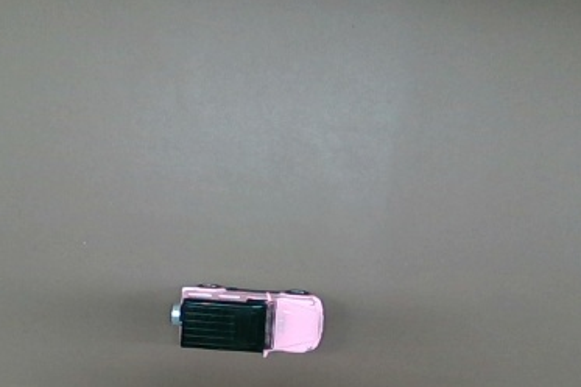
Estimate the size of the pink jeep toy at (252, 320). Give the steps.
Actual size ≈ 12.9 cm
Opposite edges: (171, 315), (321, 325)
Size in pixels = √((321 − 171)² + (325 − 315)²) = 150 px
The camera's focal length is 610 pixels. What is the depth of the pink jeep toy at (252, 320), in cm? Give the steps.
Depth = focal length × actual size / size in pixels = 610 × 12.9 / 150 = 52.5 cm
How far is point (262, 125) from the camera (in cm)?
53.8
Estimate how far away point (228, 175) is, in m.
0.54
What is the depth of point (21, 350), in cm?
56.1
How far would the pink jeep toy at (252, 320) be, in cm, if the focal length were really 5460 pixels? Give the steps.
Depth = focal length × actual size / size in pixels = 5460 × 12.9 / 150 = 469.6 cm
